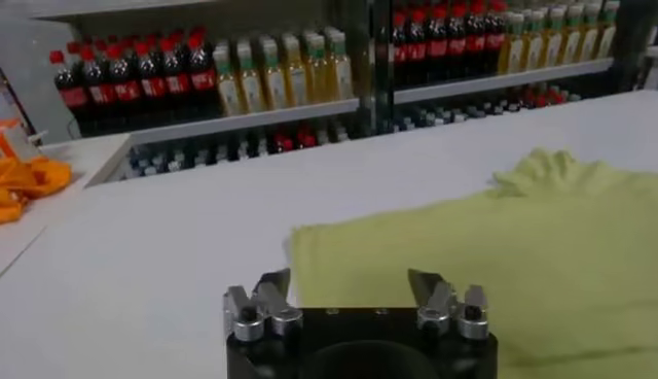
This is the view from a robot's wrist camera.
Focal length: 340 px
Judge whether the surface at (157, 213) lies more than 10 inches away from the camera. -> yes
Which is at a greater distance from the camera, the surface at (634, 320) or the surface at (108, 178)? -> the surface at (108, 178)
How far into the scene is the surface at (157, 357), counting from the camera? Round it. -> 11 inches
